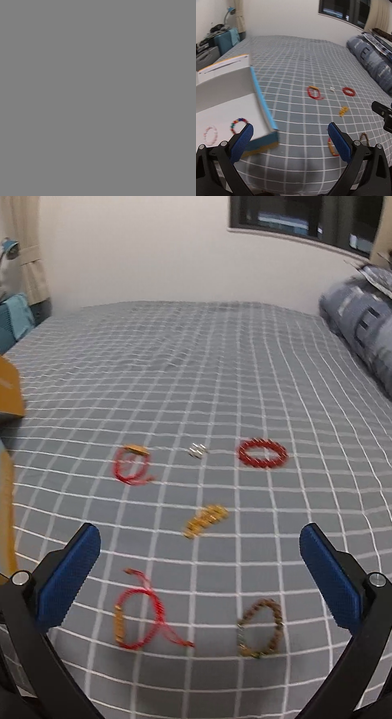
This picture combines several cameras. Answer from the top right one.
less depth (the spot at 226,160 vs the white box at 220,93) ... The spot at 226,160.
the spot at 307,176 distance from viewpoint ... 17 cm.
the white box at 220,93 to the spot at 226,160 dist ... 32 cm.
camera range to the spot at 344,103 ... 36 cm.
